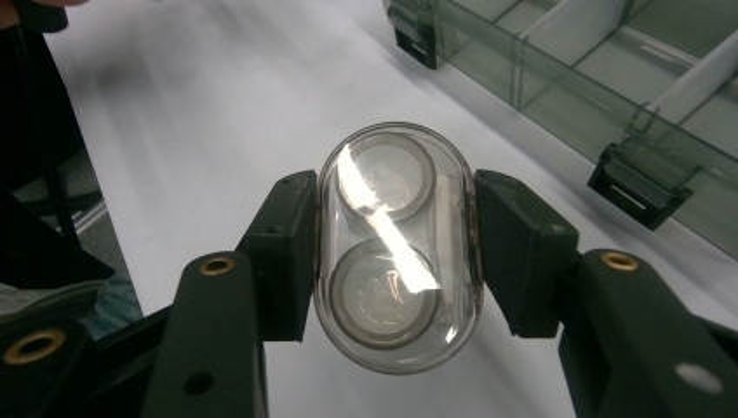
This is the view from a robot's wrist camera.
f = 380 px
<question>Length of the straight line joining the spot at (x=408, y=288) and the spot at (x=382, y=255)? I need it in metres. A rough figure will do.</question>
<answer>0.01 m</answer>
<question>What's the camera depth reading for the spot at (x=348, y=80)? I need it in metres. A rough figure will do.</question>
<answer>0.20 m</answer>
<question>Of the two, the spot at (x=382, y=255) and the spot at (x=265, y=124), which one is farther back?</question>
<answer>the spot at (x=265, y=124)</answer>
<question>What's the 3D distance the spot at (x=265, y=124) to the spot at (x=348, y=80)? I need it in metres. A rough figure will do.</question>
<answer>0.05 m</answer>
<question>depth check: the spot at (x=597, y=98) beyond the spot at (x=79, y=345)? (Y/N)</question>
<answer>Y</answer>
